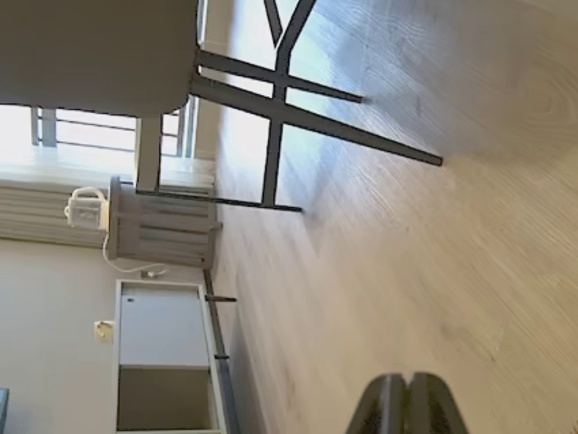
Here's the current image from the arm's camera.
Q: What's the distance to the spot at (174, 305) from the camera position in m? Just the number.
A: 2.84
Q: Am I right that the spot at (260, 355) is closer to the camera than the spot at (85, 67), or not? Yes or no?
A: No.
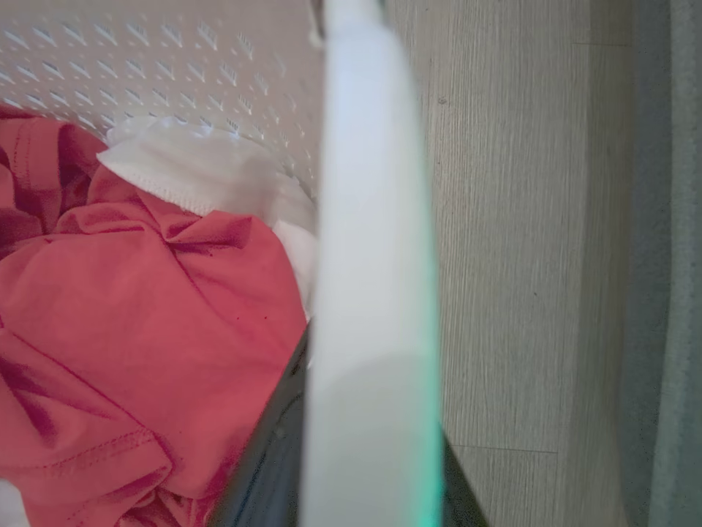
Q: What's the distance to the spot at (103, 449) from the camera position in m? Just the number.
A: 0.13
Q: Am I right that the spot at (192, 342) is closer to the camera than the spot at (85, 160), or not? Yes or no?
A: Yes.
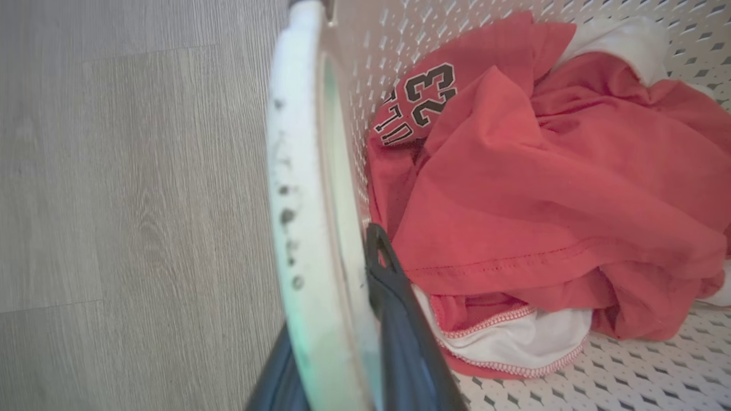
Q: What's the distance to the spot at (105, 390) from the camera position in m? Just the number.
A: 0.33
